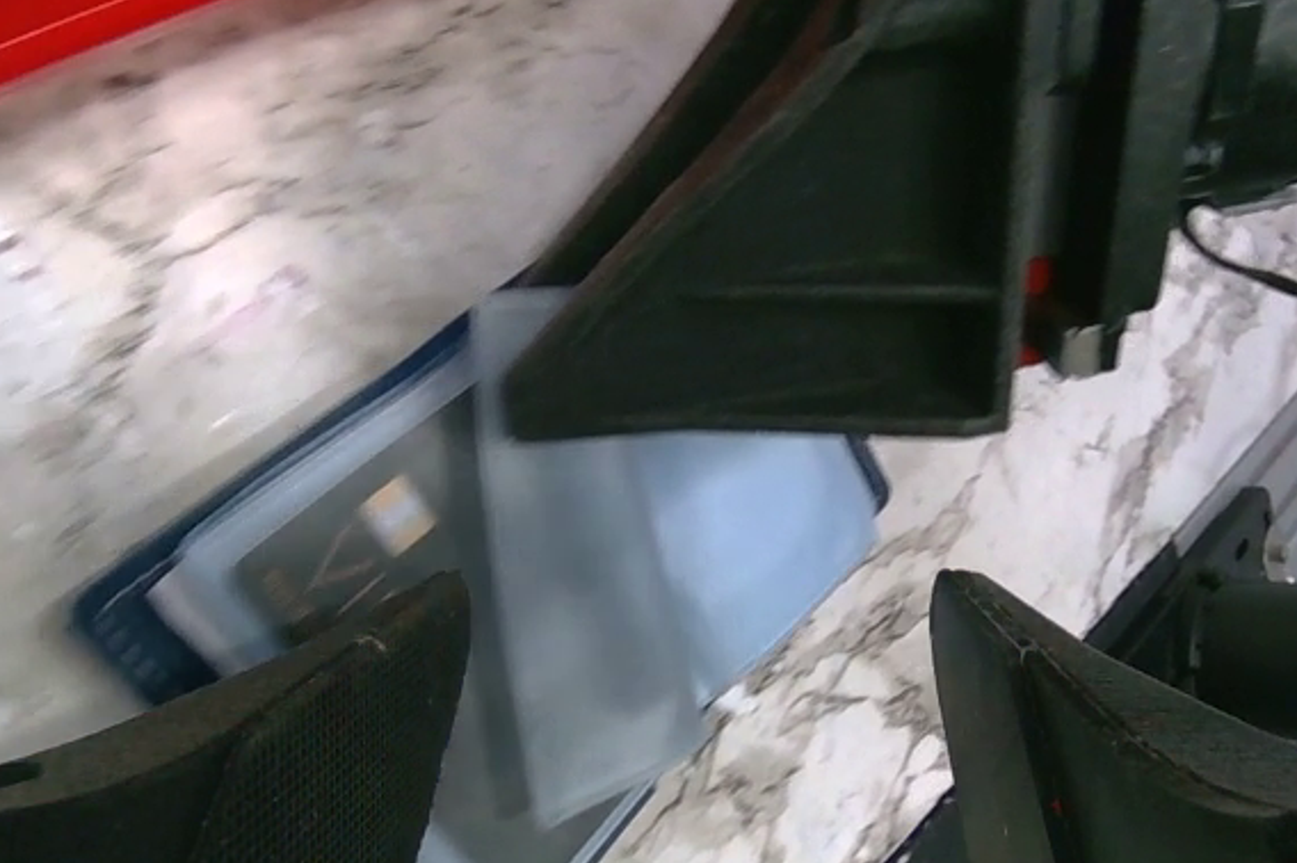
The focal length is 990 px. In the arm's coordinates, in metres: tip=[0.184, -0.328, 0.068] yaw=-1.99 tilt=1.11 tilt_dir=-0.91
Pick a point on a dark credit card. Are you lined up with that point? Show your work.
Dark credit card: at (368, 530)
Spot straight below the gripper: (522, 574)
Gap right in the image ≈ -0.029 m
Gap up in the image ≈ 0.009 m
Image right, in the arm's axes = (cos(yaw), sin(yaw)) = (cos(-1.99), sin(-1.99)) = (-0.407, -0.913)
Image up, in the arm's axes = (-sin(yaw), cos(yaw)) = (0.913, -0.407)
Move = gap right × image right + gap up × image up = -0.029 × (-0.407, -0.913) + 0.009 × (0.913, -0.407) = (0.020, 0.023) m
Target = tip + move = (0.184, -0.328) + (0.020, 0.023) = (0.204, -0.305) m
Distance to move = √(0.020² + 0.023²) = 0.030 m
Lined up (within 0.02 m)? 0.030 ≥ 0.02, so no
